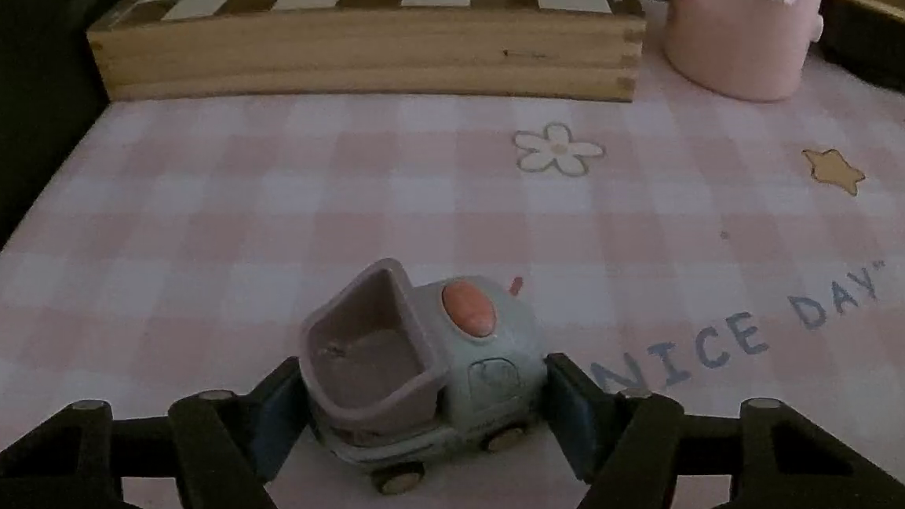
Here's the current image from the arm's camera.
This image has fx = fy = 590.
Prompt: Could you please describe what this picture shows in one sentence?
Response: A black two-fingered gripper is positioned around a small toy truck on a pink and white checked surface, with a wooden box and a pink object behind it.

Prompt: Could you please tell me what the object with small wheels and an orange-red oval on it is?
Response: It is a small toy truck.

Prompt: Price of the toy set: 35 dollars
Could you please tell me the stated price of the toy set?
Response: 35 dollars

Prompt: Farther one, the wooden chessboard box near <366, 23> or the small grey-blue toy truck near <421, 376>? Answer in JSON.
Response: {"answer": "wooden chessboard box"}

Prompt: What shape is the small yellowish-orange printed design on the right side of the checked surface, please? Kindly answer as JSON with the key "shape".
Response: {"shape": "star"}

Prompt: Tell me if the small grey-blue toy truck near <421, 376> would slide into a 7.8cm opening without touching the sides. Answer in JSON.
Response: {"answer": true}

